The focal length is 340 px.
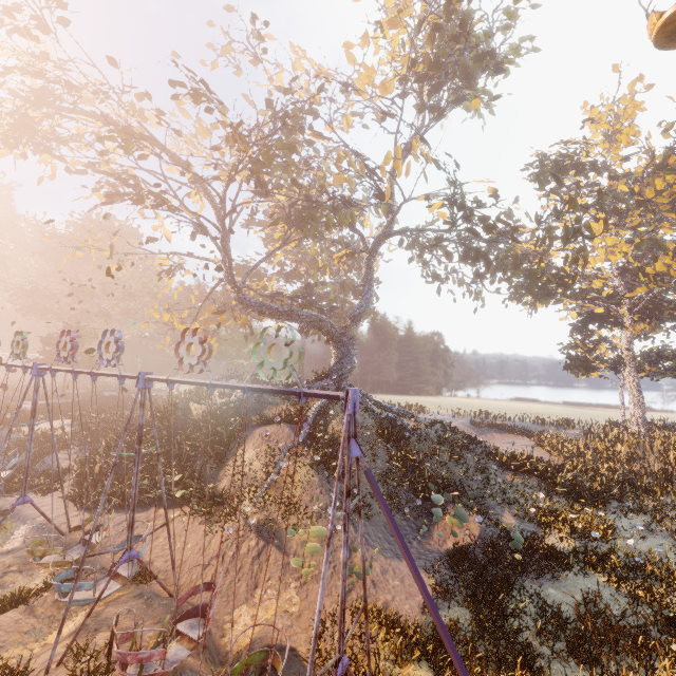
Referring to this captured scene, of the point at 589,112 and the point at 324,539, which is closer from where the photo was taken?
the point at 324,539

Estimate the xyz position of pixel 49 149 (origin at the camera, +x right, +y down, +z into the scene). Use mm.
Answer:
(-17601, -11487, 20594)

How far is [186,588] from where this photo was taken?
10867 millimetres

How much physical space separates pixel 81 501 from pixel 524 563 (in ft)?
57.3

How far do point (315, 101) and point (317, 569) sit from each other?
1064 inches

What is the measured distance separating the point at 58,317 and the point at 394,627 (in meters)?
58.4

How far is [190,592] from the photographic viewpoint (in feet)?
28.0

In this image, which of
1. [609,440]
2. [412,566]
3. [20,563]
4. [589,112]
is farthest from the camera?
[589,112]

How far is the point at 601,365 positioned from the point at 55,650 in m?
40.2

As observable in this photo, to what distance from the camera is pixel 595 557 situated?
39.3 ft

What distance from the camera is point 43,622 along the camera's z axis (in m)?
8.72

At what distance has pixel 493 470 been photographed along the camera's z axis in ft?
59.0

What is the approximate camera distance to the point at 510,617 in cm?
965

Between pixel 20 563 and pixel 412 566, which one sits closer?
pixel 412 566

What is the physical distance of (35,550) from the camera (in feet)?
32.9

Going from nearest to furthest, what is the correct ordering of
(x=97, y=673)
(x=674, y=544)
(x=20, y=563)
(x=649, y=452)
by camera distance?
(x=97, y=673) → (x=20, y=563) → (x=674, y=544) → (x=649, y=452)

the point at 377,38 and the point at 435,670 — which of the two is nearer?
the point at 435,670

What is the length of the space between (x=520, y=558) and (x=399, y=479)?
5.78 meters

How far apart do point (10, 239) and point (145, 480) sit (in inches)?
3405

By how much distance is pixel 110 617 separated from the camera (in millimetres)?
8734

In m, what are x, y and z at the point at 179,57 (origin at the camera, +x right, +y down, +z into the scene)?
(-6.41, -11.30, 13.62)

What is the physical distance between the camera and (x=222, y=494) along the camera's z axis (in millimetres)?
14492

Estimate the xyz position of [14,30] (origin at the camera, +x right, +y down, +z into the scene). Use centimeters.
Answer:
(-1417, -1347, 1479)
